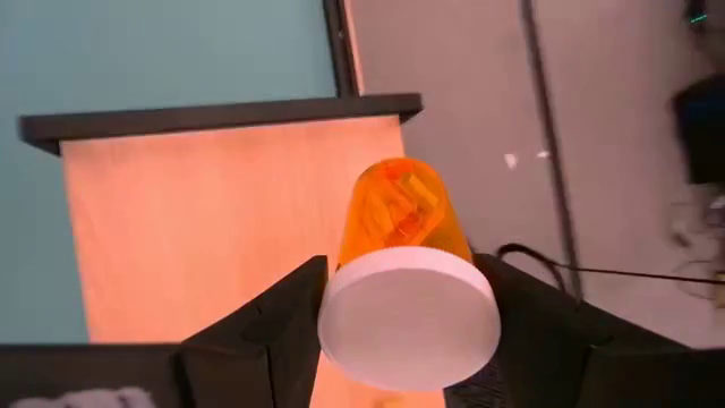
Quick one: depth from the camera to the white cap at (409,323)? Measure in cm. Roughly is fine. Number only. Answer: 9
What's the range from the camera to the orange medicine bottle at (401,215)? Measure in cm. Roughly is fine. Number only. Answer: 11
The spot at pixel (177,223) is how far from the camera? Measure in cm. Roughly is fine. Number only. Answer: 21
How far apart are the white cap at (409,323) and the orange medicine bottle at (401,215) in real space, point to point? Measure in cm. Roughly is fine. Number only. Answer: 3
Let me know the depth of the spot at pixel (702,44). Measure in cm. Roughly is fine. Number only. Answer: 198
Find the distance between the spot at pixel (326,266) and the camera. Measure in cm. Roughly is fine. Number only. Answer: 10
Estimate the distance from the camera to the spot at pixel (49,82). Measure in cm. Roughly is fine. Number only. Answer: 32
